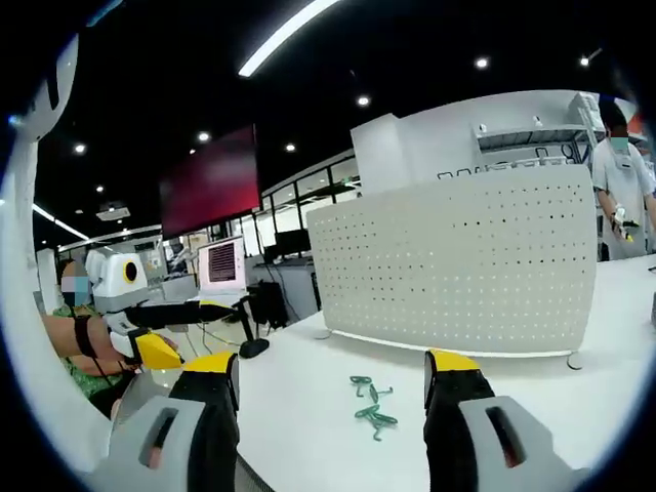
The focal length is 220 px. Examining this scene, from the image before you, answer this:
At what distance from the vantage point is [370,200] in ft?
1.553

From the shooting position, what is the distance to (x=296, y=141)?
12.108 ft

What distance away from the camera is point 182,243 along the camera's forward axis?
175.93 inches

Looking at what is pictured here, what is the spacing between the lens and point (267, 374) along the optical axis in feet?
1.450

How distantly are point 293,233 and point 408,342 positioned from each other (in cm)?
283.8

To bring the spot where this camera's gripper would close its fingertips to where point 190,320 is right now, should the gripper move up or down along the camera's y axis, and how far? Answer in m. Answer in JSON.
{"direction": "down", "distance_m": 0.029}

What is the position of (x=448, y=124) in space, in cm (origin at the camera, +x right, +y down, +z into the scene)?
(152.3, -168.3, 215.4)

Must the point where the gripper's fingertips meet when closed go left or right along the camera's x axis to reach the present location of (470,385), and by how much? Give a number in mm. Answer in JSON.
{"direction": "right", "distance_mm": 45}

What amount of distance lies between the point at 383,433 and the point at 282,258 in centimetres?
293.3

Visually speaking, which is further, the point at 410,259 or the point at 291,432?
the point at 410,259

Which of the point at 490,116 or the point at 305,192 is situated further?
the point at 305,192

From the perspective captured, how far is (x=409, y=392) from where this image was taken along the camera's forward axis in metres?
0.318

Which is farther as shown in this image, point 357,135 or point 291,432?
point 357,135

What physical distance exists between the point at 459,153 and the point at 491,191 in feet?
8.427

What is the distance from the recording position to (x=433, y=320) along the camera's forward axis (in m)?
0.420

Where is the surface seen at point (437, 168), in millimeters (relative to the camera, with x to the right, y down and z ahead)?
(1369, -1103, 2420)

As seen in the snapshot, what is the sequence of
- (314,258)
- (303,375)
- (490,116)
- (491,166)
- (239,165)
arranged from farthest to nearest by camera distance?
(490,116), (491,166), (239,165), (314,258), (303,375)

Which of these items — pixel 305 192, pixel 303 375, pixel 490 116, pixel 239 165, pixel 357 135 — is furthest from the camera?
pixel 305 192

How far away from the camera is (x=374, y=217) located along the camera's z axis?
1.560 feet

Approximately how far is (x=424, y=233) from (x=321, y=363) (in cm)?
37.9

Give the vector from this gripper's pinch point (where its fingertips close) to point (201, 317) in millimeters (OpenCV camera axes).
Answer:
(-176, 25, 103)

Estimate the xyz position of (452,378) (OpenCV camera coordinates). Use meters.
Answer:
(0.051, 0.053, 0.070)

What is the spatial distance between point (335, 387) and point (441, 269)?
318 millimetres

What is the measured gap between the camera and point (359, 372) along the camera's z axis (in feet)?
1.361

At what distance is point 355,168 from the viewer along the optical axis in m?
3.766

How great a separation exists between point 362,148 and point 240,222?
402.3 centimetres

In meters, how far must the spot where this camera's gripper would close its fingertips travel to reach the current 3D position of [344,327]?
0.500
